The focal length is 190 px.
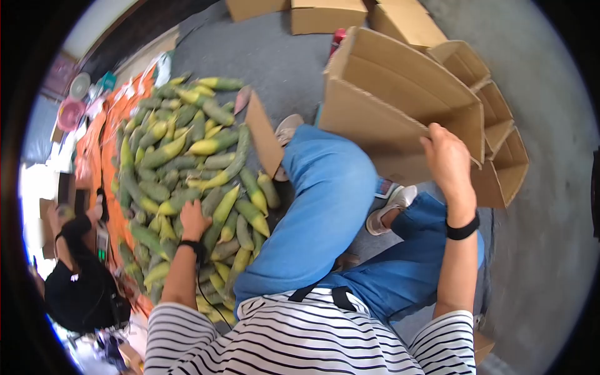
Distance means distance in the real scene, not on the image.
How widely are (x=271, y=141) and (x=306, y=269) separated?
38.3 centimetres

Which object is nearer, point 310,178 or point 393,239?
point 310,178

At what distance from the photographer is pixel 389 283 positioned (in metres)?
0.359

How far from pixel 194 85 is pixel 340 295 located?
0.918 metres

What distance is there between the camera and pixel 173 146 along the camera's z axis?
0.530 m

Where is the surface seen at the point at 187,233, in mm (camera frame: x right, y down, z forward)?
(-336, 101, 424)

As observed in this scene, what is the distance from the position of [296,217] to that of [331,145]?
0.425ft

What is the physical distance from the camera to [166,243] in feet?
1.491

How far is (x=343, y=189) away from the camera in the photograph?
0.265m

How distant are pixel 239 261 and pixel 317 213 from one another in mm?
476

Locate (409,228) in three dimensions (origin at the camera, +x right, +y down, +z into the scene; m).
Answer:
(0.252, 0.090, 0.460)

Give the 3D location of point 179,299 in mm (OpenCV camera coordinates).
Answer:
(-255, 199, 257)

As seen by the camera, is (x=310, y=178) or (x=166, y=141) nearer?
(x=310, y=178)

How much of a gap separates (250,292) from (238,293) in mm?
53

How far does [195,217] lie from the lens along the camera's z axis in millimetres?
460

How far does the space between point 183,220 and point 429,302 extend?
25.20 inches

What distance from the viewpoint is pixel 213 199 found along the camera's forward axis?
56.4cm

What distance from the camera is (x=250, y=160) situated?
701 mm

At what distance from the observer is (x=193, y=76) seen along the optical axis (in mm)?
713

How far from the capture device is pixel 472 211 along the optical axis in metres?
0.214
